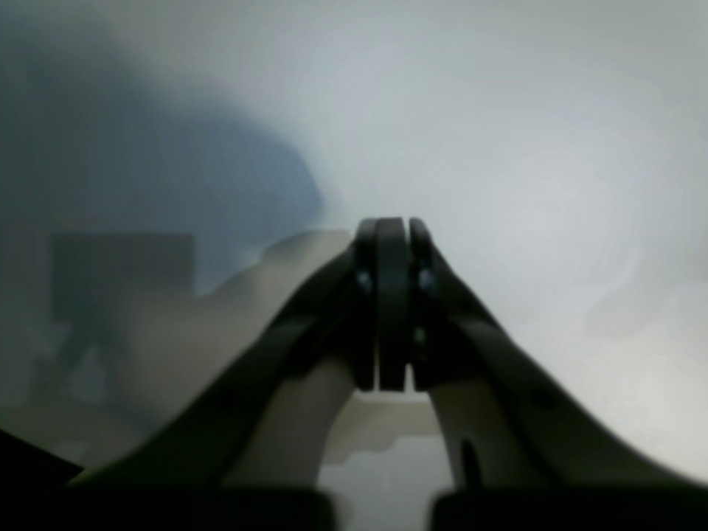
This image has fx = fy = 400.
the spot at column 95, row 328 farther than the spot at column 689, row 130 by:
3 centimeters.
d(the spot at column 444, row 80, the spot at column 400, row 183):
4 centimeters.
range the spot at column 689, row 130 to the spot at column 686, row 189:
2 centimeters.
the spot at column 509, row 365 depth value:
7 centimeters.
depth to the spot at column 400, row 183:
16 centimeters.
